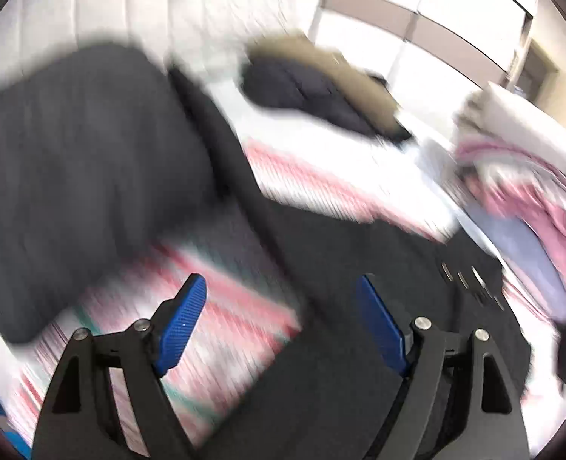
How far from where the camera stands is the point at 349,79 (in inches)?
22.36

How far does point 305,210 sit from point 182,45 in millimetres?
560

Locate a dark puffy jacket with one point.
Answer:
(82, 168)

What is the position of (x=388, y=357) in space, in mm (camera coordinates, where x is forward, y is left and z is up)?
(71, -39, -48)

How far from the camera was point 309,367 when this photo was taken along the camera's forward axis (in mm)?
225

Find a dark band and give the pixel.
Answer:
(230,161)

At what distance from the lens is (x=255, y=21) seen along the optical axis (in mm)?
627

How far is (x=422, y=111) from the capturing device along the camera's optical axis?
4.573 feet

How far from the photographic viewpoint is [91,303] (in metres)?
0.21

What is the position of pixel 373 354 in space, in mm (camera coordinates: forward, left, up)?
(243, -113, -156)

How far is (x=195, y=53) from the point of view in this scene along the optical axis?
48.8cm

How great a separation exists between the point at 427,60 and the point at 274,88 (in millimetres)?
1488

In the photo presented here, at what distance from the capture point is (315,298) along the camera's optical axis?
271mm

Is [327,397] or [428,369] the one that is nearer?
[428,369]

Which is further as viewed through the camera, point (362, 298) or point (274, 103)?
point (274, 103)

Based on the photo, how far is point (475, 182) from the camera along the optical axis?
483 millimetres

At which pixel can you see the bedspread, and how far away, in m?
(233, 319), 0.264 m

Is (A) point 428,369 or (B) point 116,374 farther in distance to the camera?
(B) point 116,374

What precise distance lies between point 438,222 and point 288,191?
382 mm

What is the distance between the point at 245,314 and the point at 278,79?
0.60 m
